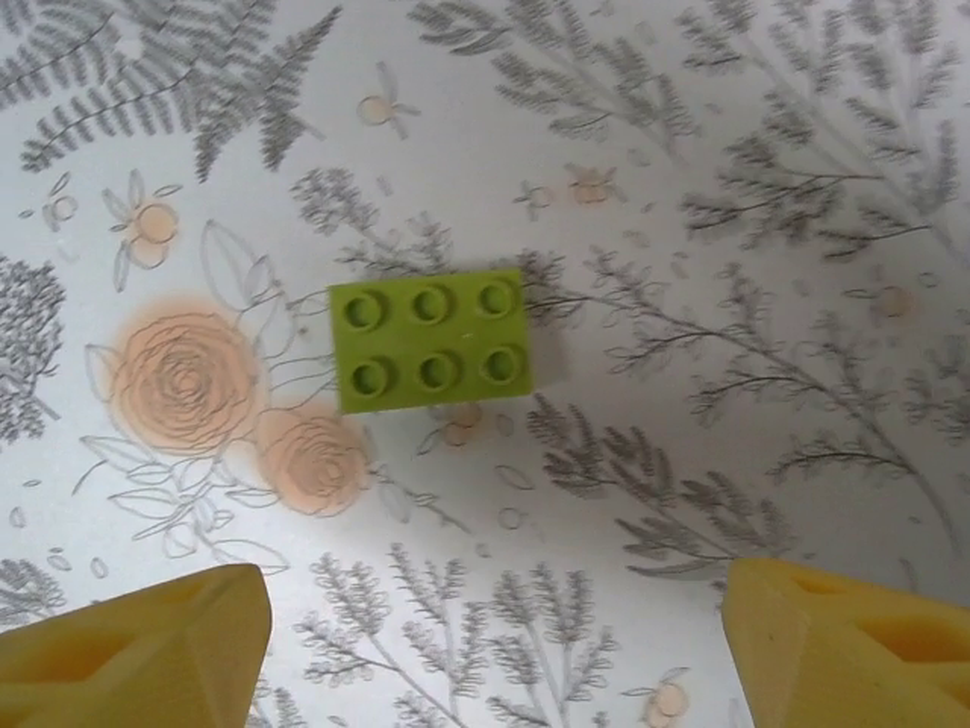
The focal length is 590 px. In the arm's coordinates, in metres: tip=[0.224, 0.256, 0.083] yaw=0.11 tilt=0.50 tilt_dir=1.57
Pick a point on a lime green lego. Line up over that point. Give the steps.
Lime green lego: pixel (435, 340)
Spot straight below the gripper: (477, 507)
Error right in the picture ≈ -0.011 m
Error up in the picture ≈ 0.044 m
Picture right, in the arm's axes = (cos(yaw), sin(yaw)) = (cos(0.11), sin(0.11)) = (0.994, 0.110)
Picture up, in the arm's axes = (-sin(yaw), cos(yaw)) = (-0.110, 0.994)
Move = error right × picture right + error up × picture up = -0.011 × (0.994, 0.110) + 0.044 × (-0.110, 0.994) = (-0.016, 0.043) m
Goal = tip + move = (0.224, 0.256) + (-0.016, 0.043) = (0.208, 0.299) m
Distance to move = √((-0.016)² + 0.043²) = 0.046 m
Lined up already (within 0.02 m)? 0.046 ≥ 0.02, so no
